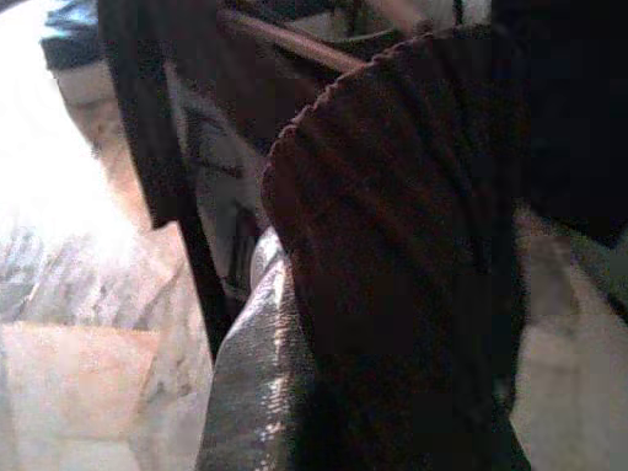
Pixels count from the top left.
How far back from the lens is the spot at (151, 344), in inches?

approx. 33.2 in

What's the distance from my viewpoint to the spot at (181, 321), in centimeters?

approx. 87.4 cm

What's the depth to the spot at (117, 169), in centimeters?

approx. 115.0 cm

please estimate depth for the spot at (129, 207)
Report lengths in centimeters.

approx. 106.5 cm

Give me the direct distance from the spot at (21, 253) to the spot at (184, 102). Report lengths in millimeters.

approx. 822 mm

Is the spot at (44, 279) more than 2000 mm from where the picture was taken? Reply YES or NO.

NO

